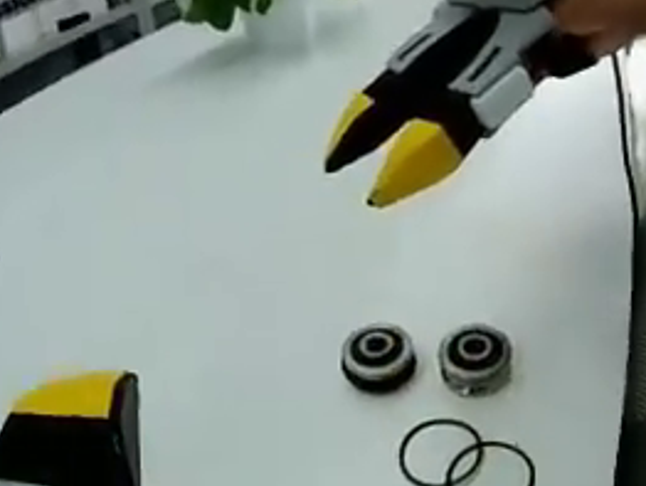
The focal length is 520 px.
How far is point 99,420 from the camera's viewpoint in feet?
0.31

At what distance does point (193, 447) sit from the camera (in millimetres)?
294

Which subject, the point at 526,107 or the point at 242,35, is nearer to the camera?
the point at 526,107

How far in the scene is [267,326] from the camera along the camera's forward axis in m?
0.36

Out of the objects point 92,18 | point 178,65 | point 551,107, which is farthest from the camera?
point 92,18

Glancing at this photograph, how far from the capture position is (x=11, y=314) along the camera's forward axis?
1.397 feet

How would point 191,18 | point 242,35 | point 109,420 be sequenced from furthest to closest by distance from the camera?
point 242,35
point 191,18
point 109,420

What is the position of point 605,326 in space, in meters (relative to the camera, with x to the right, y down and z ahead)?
(0.173, 0.059, 0.292)

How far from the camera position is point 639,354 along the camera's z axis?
286 millimetres

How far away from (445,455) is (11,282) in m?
0.44

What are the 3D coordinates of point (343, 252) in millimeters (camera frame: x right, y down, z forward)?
(16, 8, 413)

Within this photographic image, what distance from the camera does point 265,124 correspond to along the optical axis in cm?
64.5

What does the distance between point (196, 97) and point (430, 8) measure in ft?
1.77

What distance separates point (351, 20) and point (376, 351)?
2.881ft

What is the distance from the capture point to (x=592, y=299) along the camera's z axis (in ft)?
1.02

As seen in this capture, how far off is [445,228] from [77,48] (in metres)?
2.71

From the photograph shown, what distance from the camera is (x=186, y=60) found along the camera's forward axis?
3.246 ft

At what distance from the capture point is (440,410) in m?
0.28

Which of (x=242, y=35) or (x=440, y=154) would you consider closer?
(x=440, y=154)

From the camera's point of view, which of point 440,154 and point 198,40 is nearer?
point 440,154

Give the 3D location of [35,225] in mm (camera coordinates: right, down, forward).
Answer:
(-340, -5, 549)

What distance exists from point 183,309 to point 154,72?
2.379 ft

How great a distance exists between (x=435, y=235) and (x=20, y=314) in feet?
1.24
